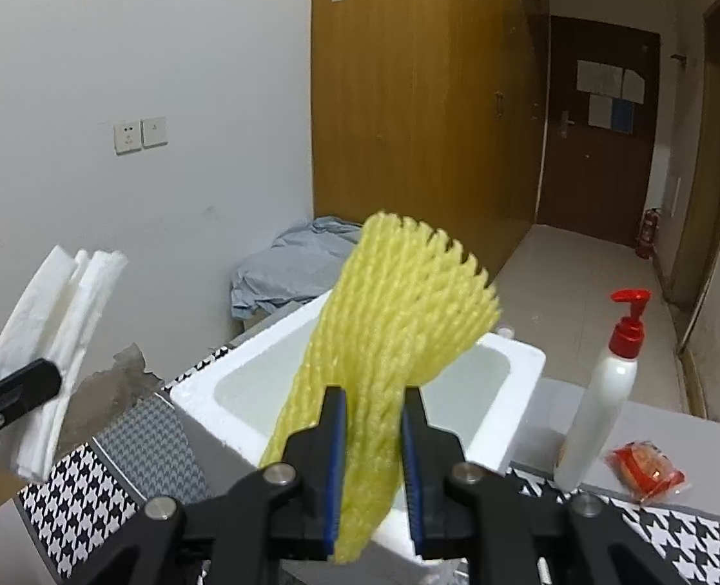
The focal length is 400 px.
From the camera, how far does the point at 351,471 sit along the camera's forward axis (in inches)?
4.33

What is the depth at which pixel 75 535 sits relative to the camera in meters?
0.24

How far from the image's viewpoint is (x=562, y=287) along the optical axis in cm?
233.2

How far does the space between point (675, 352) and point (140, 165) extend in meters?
2.53

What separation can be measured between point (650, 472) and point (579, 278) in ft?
8.25

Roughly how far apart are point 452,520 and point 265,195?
4.772 ft

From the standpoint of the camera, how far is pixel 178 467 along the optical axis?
13.38 inches

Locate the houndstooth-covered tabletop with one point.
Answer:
[712, 540]

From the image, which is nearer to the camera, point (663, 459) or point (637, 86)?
point (663, 459)

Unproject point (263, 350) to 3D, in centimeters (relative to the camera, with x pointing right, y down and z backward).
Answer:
(-6.4, 3.8, -25.3)

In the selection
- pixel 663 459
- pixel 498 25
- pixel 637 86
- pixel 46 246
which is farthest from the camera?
pixel 637 86

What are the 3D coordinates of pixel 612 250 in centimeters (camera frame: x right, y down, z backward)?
(220.9, -37.4, -295.4)

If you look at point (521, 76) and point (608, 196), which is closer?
point (521, 76)

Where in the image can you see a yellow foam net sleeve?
(396, 308)

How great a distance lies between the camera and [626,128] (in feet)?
8.77

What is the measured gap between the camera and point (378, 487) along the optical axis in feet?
0.36

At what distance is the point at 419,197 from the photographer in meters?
1.39

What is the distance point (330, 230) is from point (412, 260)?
1.48 metres

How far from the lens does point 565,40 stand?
8.655 feet
